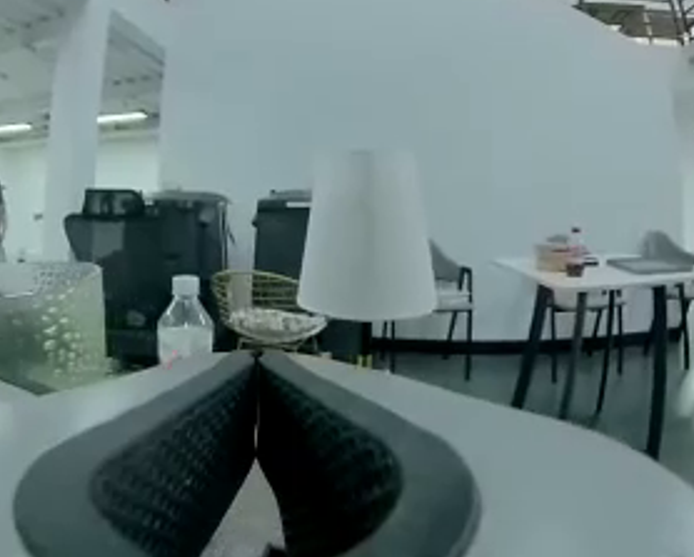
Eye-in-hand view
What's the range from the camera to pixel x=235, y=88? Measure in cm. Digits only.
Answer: 242
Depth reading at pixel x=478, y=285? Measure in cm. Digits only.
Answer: 261
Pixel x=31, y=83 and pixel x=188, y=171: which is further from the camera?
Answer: pixel x=31, y=83
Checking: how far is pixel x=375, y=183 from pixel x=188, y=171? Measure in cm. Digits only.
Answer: 258
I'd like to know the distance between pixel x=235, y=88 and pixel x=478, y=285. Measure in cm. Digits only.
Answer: 219
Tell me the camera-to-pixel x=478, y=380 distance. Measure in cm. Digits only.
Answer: 229
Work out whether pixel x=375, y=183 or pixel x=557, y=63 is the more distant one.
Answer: pixel x=557, y=63
